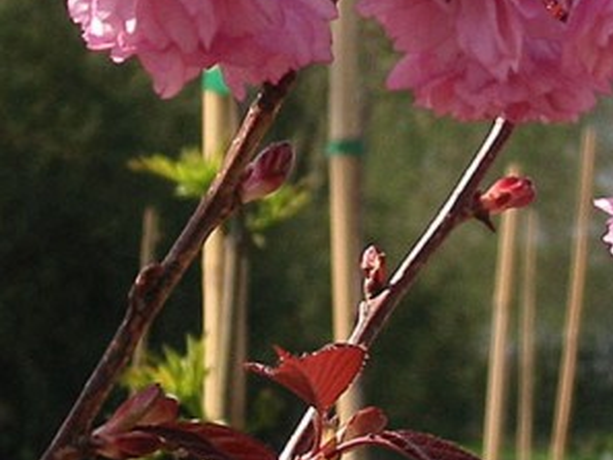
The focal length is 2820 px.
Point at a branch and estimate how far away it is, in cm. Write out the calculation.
Location: (415, 260)
Endpoints: (279, 458), (510, 124)
Size in pixels = sqrt((510 - 279)**2 + (458 - 124)**2) = 406 px
True size ~ 9.4 cm
Depth = focal length * true size / size in pixels = 2820 * 9.4 / 406 = 65.3 cm
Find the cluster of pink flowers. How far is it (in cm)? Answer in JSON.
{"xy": [506, 7], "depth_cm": 49.9}
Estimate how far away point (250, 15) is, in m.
0.50
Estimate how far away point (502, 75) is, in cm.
49.6
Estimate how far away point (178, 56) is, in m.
0.51
